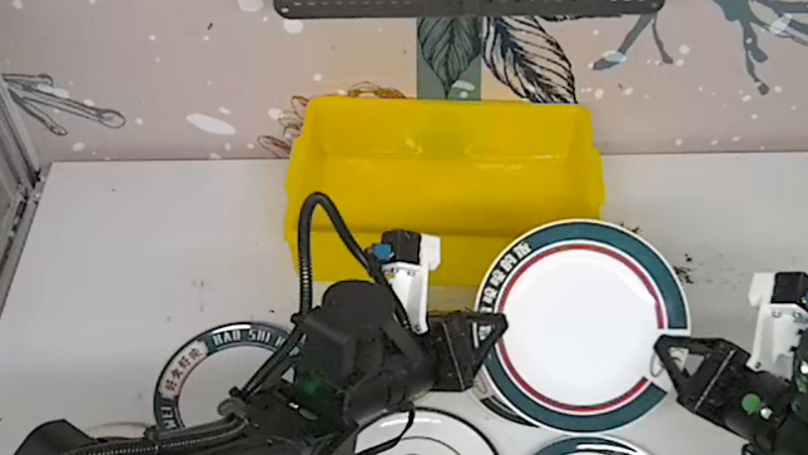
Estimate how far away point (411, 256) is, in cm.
80.9
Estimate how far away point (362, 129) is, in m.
1.22
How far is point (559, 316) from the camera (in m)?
0.87
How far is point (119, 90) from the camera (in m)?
1.22
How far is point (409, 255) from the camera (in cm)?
80.7
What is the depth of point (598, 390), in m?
0.85
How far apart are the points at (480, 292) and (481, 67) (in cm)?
43.6
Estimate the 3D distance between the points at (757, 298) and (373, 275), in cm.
33.2
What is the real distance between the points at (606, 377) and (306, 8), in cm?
48.1
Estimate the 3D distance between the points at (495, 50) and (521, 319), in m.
0.44
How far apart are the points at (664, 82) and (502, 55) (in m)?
0.22
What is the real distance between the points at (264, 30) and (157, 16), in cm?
13.2
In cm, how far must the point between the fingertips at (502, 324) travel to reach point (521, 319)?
1.9
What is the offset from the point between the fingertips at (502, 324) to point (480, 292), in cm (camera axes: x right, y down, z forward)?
-2.2, -3.0, -0.7
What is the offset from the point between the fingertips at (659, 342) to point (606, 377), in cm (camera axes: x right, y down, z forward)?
-5.0, 3.3, -0.2
